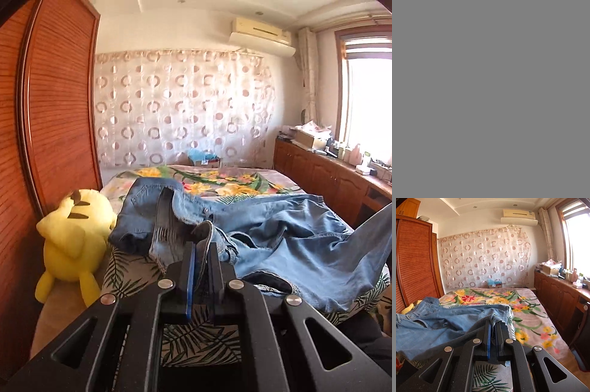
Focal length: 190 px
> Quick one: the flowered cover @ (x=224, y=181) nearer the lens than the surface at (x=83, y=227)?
no
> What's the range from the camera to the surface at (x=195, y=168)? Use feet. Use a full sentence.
In camera coordinates, the surface at (x=195, y=168) has a depth of 5.2 feet.
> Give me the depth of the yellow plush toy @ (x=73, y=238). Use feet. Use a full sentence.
The yellow plush toy @ (x=73, y=238) lies at roughly 1.5 feet from the camera.
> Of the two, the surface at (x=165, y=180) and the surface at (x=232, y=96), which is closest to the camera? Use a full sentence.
Between the surface at (x=232, y=96) and the surface at (x=165, y=180), the nearer to the camera turns out to be the surface at (x=165, y=180).
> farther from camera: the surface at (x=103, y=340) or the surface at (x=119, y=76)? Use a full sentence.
For the surface at (x=103, y=340) versus the surface at (x=119, y=76), the deeper object is the surface at (x=119, y=76).
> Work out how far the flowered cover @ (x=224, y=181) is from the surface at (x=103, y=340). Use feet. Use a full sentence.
The Euclidean distance from the flowered cover @ (x=224, y=181) to the surface at (x=103, y=340) measures 4.6 feet.
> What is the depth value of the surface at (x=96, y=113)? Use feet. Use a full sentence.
Measured from the camera, the surface at (x=96, y=113) is 5.9 feet away.
